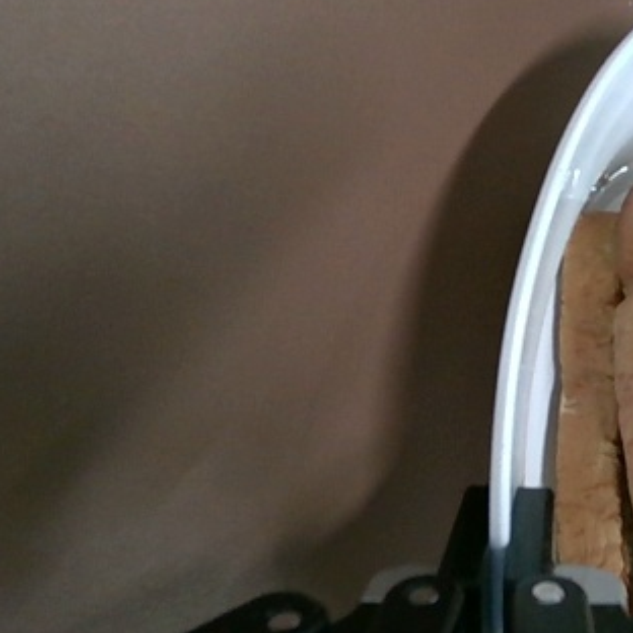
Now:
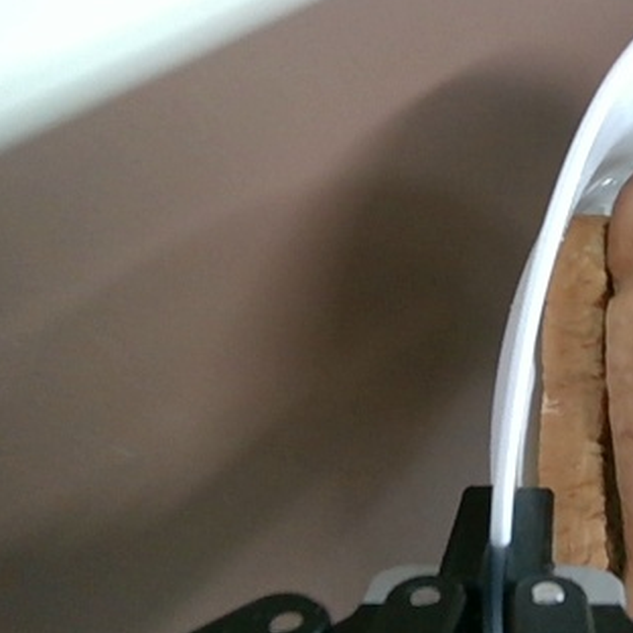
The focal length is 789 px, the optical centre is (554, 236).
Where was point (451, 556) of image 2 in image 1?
on the gripper
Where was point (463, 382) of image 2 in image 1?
[322, 108]
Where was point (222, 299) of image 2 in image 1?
out of view
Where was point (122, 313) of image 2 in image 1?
out of view
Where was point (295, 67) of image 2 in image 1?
out of view
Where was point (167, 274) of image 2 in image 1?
out of view
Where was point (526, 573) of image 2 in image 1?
on the gripper
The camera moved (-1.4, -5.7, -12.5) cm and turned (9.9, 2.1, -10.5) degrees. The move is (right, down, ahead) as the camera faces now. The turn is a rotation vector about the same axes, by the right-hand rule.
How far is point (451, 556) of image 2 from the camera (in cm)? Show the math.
Same point in image 1: it moves with the camera, so can't triangulate
Depth by eye ≈ 13.3 cm
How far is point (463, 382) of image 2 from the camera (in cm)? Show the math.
Same point in image 1: (322, 108)
Lens distortion: small
With the camera's turn undone = (322, 108) rotated by (-9.9, -2.1, 10.5) degrees = (309, 202)
Disparity in y = 202 - 382 = -180 px
Pixels from centre = 202 - 236 = -34 px
Depth = (focal length * move down - pixels from centre * move ahead) / disparity = (789 * (-5.7) - (-34) * (-12.5)) / (-180) = (-4497.3 - 425) / (-180) = -4922.3 / (-180) = 27.3 cm
